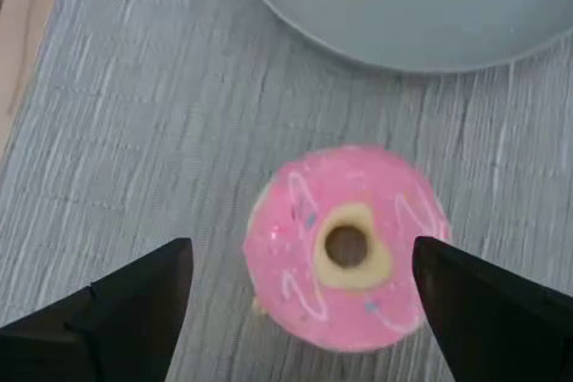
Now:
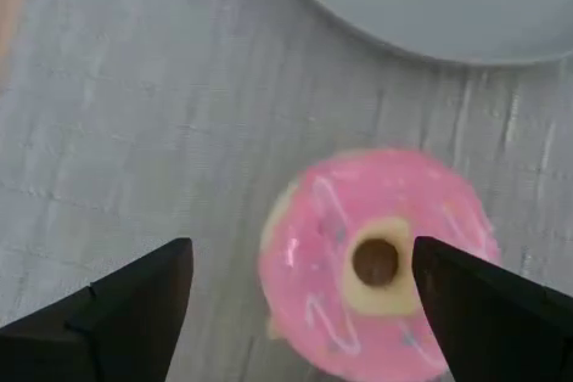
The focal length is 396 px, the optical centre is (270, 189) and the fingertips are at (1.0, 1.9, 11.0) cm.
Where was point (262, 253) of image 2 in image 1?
[247, 238]
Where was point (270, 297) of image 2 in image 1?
[254, 276]
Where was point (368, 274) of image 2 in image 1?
[341, 256]
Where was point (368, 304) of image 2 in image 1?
[336, 279]
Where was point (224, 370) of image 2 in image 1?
[218, 345]
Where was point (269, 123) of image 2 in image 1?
[253, 129]
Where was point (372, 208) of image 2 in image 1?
[340, 197]
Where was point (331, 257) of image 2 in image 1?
[303, 239]
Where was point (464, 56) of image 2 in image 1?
[421, 66]
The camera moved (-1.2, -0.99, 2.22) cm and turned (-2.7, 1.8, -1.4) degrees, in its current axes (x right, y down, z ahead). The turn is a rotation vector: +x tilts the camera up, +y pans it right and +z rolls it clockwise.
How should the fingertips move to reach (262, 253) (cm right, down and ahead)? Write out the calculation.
Same point in image 1: (247, 238)
Lens distortion: small
Corrected for the turn = (247, 238) rotated by (2.7, -1.8, 1.4) degrees = (234, 219)
Parallax in y = 219 - 253 = -34 px
Pixels from centre = 219 - 189 = 30 px
Depth = (focal length × move down - pixels from centre × move ahead) / parallax = (396 × (-0.99) - 30 × 2.22) / (-34) = (-392.04 - 66.6) / (-34) = -458.64 / (-34) = 13.5 cm
Right of the camera = (x - centre x) × depth / focal length = (262 - 270) × 13.5 / 396 = -0.3 cm
Down from the camera = (y - centre y) × depth / focal length = (253 - 189) × 13.5 / 396 = 2.2 cm
From the fingertips = (right, down, depth) - fingertips = (-0.3, 2.2, 13.5) - (1.0, 1.9, 11.0) = (-1.3, 0.3, 2.5) cm
Would closing now pinch that exact spot? no
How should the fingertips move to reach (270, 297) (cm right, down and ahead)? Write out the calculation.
Same point in image 1: (254, 276)
Lens distortion: small
Corrected for the turn = (254, 276) rotated by (2.7, -1.8, 1.4) degrees = (240, 256)
Parallax in y = 256 - 297 = -41 px
Pixels from centre = 256 - 189 = 67 px
Depth = (focal length × move down - pixels from centre × move ahead) / parallax = (396 × (-0.99) - 67 × 2.22) / (-41) = (-392.04 - 148.74) / (-41) = -540.78 / (-41) = 13.2 cm
Right of the camera = (x - centre x) × depth / focal length = (270 - 270) × 13.2 / 396 = 0.0 cm
Down from the camera = (y - centre y) × depth / focal length = (297 - 189) × 13.2 / 396 = 3.6 cm
From the fingertips = (right, down, depth) - fingertips = (0.0, 3.6, 13.2) - (1.0, 1.9, 11.0) = (-1.0, 1.7, 2.2) cm
Would closing now pinch that exact spot? no
